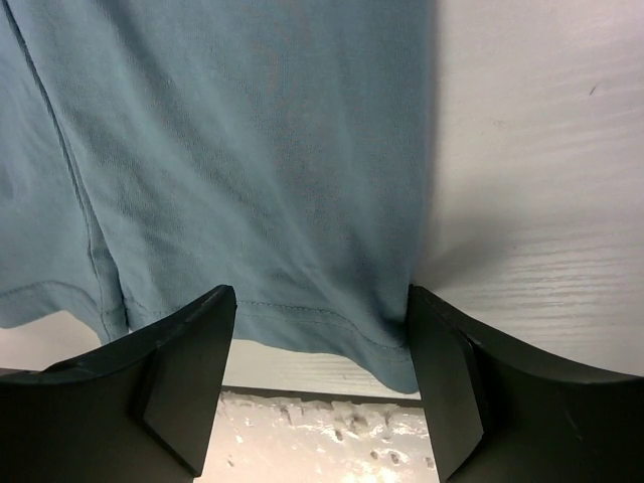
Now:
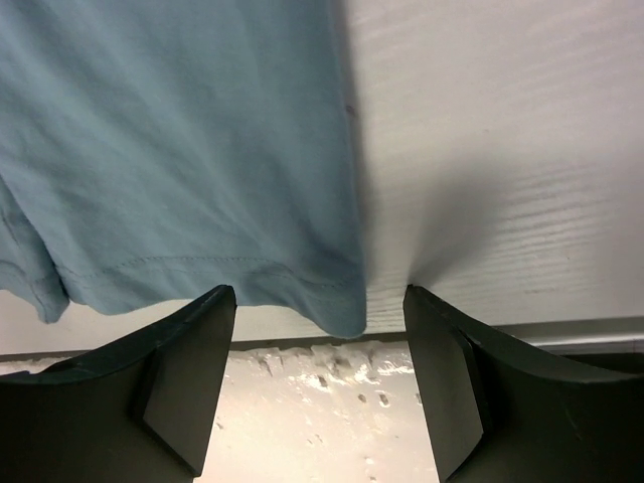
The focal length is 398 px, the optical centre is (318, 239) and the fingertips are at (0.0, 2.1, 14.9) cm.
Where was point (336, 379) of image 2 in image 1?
[352, 435]
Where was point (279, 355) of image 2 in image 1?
[300, 406]
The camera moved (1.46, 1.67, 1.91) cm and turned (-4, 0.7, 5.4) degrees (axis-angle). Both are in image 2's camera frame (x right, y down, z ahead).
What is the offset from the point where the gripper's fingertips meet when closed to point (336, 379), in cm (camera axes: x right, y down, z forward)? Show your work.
Match in image 1: (352, 435)
Lens distortion: small
Without the rotation = (352, 435) rotated by (4, -0.7, -5.4) degrees = (363, 398)
Disparity in x = 363 − 336 = 27 px
Pixels from centre = 363 − 318 = 45 px
Depth = (focal length × move right − pixels from centre × move ahead) / disparity = (398 × 1.46 − 45 × 1.91) / 27 = (581.08 − 85.95) / 27 = 495.13 / 27 = 18.3 cm
Right of the camera = (x − centre x) × depth / focal length = (336 − 318) × 18.3 / 398 = 0.8 cm
Down from the camera = (y − centre y) × depth / focal length = (379 − 239) × 18.3 / 398 = 6.4 cm
From the fingertips = (right, down, depth) − fingertips = (0.8, 6.4, 18.3) − (0.0, 2.1, 14.9) = (0.8, 4.3, 3.4) cm
Would closing now pinch that exact spot? no
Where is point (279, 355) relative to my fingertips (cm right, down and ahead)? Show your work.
Match in image 1: (300, 406)
Lens distortion: small
Without the rotation = (300, 406) rotated by (4, -0.7, -5.4) degrees = (310, 375)
Disparity in x = 310 − 279 = 31 px
Pixels from centre = 310 − 318 = -8 px
Depth = (focal length × move right − pixels from centre × move ahead) / disparity = (398 × 1.46 − (-8) × 1.91) / 31 = (581.08 − (-15.28)) / 31 = 596.36 / 31 = 19.2 cm
Right of the camera = (x − centre x) × depth / focal length = (279 − 318) × 19.2 / 398 = -1.9 cm
Down from the camera = (y − centre y) × depth / focal length = (355 − 239) × 19.2 / 398 = 5.6 cm
From the fingertips = (right, down, depth) − fingertips = (-1.9, 5.6, 19.2) − (0.0, 2.1, 14.9) = (-1.9, 3.5, 4.3) cm
Would closing now pinch that exact spot? no
